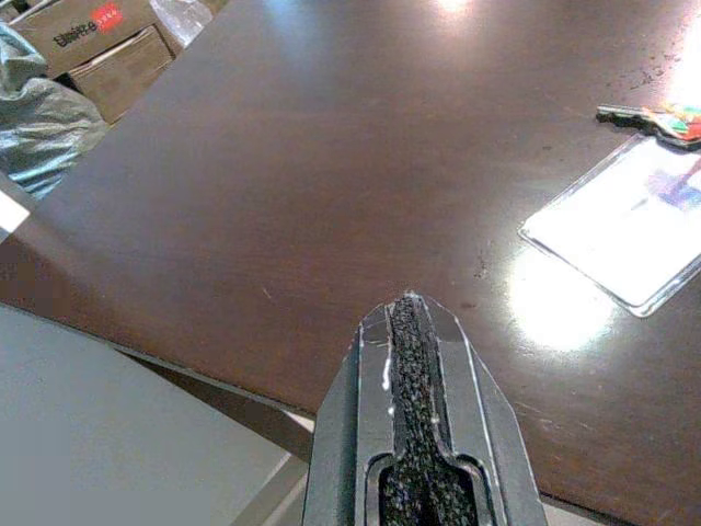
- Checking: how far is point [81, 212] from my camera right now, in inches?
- 12.1 inches
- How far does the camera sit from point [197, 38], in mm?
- 433 millimeters
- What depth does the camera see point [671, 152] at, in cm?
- 19.6 centimeters
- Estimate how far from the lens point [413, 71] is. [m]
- 0.291 meters
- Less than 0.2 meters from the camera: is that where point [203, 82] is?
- no
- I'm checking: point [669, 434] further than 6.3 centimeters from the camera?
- yes
